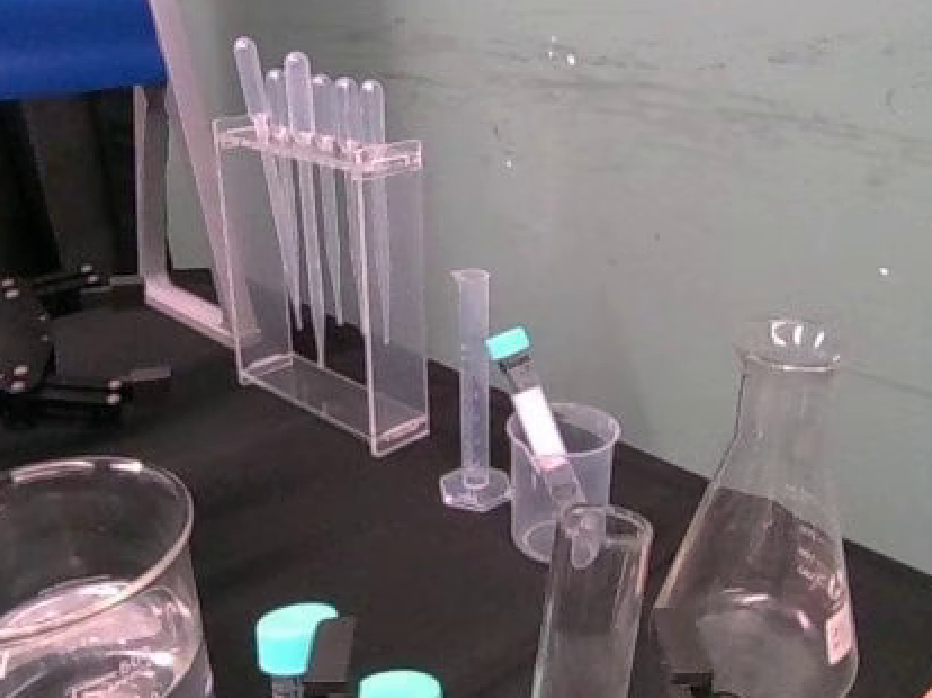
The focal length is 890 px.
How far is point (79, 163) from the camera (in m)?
0.929
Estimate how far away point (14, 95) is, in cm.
58.7
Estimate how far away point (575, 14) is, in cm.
81.5
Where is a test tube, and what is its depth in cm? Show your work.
Location: (584, 669)
Endpoints: (536, 661), (632, 676)
Size in the image = √((632 - 536)² + (676 - 661)²) = 97 px
True size ≈ 1.8 cm
Depth = focal length × true size / size in the image = 890 × 1.8 / 97 = 16.5 cm
